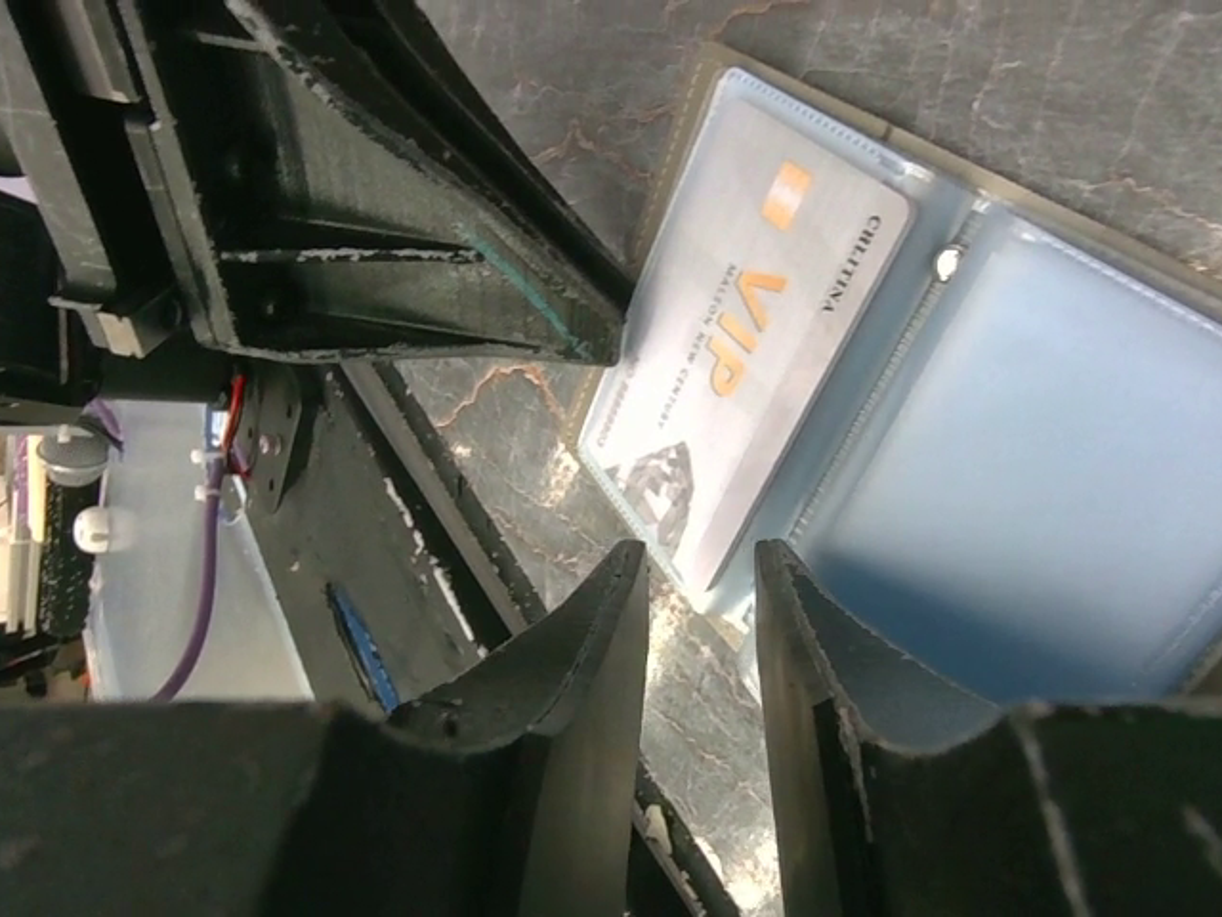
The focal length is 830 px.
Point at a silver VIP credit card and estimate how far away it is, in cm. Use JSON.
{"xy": [781, 224], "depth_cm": 15.2}
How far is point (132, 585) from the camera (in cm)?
63.8
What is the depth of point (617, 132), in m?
0.207
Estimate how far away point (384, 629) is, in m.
0.302
